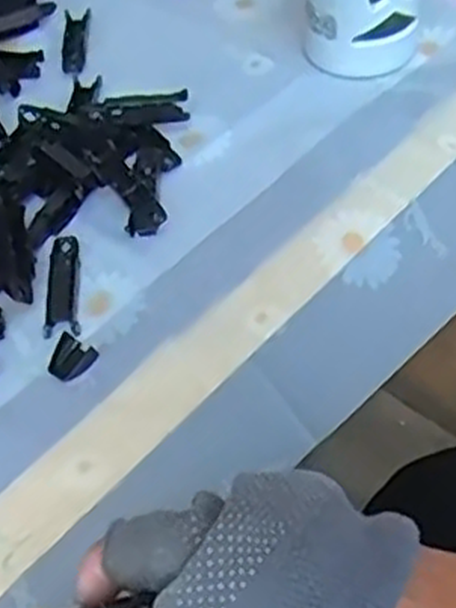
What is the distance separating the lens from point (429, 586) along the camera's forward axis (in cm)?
26.5

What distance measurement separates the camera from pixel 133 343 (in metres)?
0.443

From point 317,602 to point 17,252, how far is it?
283 millimetres

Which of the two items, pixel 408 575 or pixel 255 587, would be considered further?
pixel 408 575

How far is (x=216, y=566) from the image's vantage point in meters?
0.238

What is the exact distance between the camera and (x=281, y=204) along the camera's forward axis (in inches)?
19.58

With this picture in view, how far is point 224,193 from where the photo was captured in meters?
0.508

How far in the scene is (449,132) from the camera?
1.725ft

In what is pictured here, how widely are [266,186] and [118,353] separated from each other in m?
0.138

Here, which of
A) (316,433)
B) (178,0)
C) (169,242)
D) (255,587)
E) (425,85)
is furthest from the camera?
(178,0)

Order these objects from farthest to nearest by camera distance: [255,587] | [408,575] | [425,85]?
[425,85] > [408,575] > [255,587]

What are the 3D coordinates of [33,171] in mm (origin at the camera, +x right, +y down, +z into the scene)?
(-112, -76, 512)

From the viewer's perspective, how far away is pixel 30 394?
424 millimetres

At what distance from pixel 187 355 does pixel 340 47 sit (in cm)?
23.8

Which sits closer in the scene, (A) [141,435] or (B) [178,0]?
(A) [141,435]

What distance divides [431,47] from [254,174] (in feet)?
0.536

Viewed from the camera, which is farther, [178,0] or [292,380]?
[178,0]

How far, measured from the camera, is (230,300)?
1.508ft

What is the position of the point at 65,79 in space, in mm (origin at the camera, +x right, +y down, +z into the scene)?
(-106, -145, 584)

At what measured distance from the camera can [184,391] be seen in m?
0.423

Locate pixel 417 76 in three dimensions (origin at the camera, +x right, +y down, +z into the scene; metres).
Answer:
(0.116, -0.139, 0.560)

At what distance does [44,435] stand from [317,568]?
0.198 metres

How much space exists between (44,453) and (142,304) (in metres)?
0.098
